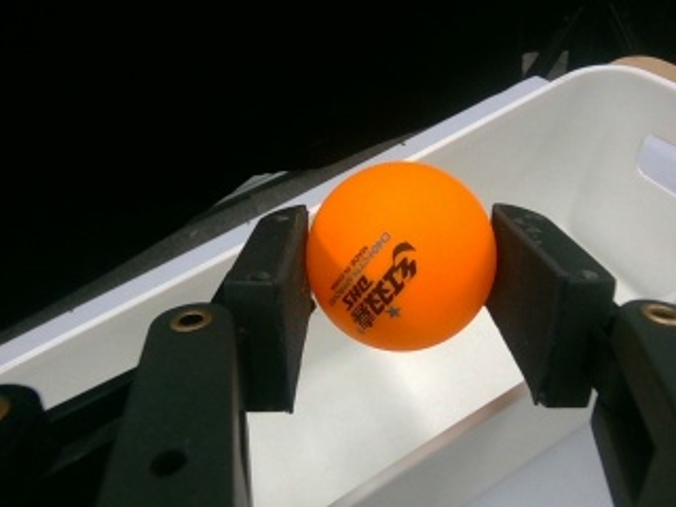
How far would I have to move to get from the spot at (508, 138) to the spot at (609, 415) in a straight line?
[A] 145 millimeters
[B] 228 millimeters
A
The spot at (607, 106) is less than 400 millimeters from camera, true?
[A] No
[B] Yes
B
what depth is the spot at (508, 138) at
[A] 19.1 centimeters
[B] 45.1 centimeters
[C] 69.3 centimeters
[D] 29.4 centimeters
A
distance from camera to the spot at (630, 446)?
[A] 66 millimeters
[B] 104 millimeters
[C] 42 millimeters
A
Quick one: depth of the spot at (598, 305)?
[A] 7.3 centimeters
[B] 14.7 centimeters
A
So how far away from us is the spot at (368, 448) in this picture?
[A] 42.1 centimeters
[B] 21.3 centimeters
B
